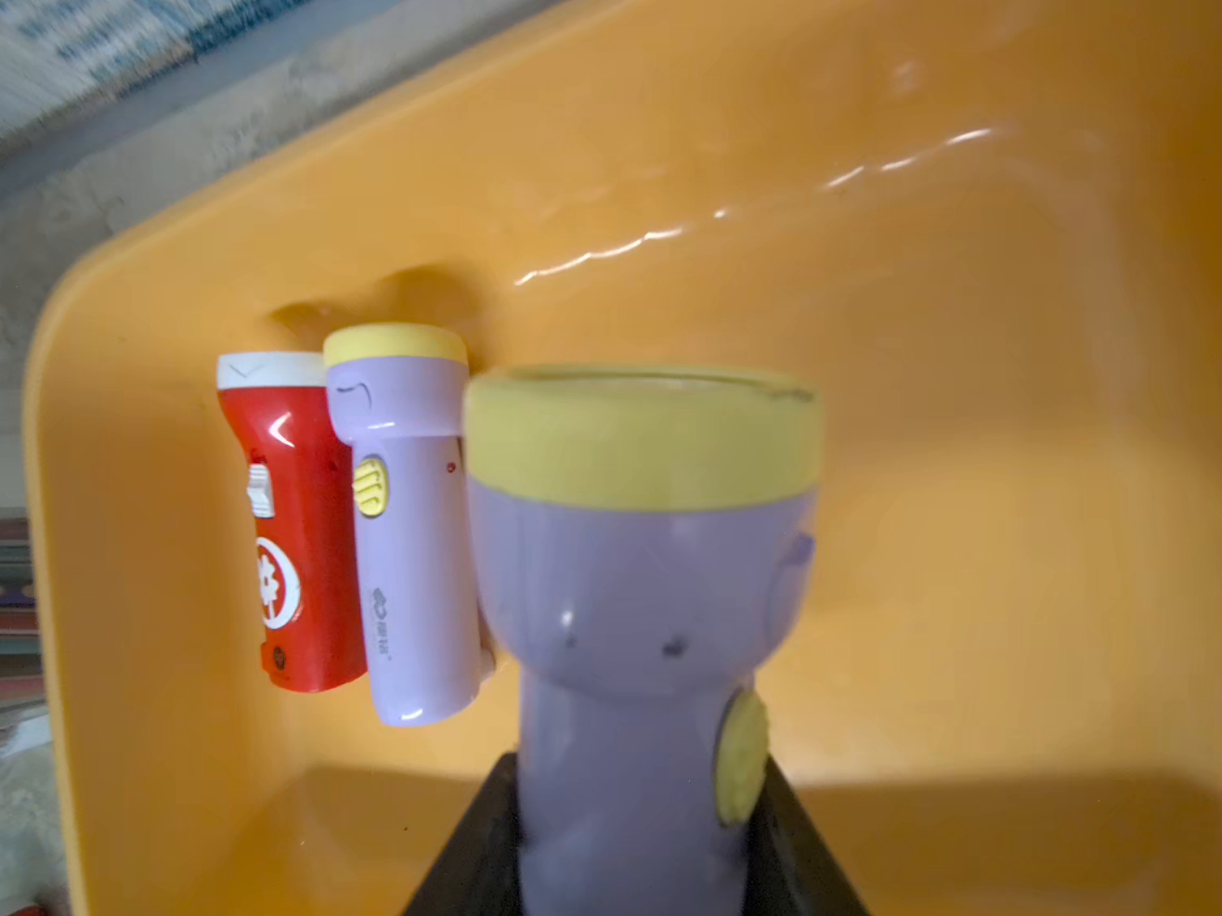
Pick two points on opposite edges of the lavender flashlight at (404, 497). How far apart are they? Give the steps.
True size ~ 12.1 cm
Edge pixels: (392, 324), (422, 725)
Size in the image = sqrt((422 - 392)**2 + (725 - 324)**2) = 402 px
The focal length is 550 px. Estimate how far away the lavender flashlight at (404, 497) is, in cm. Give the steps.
Distance from the camera = focal length * true size / size in the image = 550 * 12.1 / 402 = 16.6 cm
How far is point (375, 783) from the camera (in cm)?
22.6
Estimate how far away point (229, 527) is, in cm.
23.2
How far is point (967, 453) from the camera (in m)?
0.159
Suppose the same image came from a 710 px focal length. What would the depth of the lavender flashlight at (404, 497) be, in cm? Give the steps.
Distance from the camera = focal length * true size / size in the image = 710 * 12.1 / 402 = 21.4 cm
